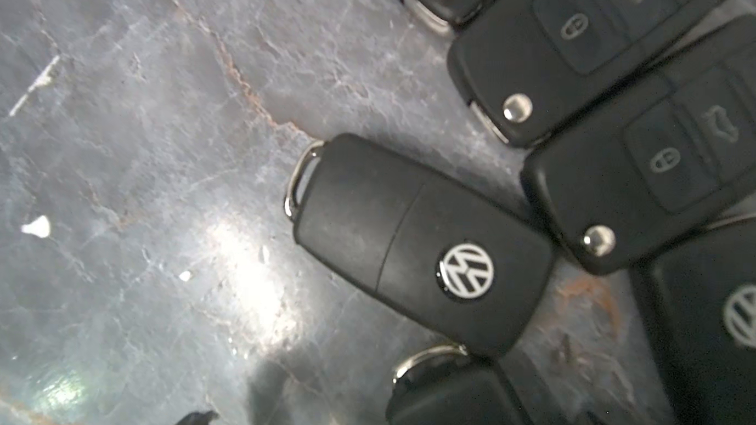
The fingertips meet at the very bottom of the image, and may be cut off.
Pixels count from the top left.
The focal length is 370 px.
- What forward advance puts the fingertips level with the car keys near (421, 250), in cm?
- 1.2 centimetres.
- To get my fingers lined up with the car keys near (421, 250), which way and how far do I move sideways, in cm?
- Right 0.7 centimetres.
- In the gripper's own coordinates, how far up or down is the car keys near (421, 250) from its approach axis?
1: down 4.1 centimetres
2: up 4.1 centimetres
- 2
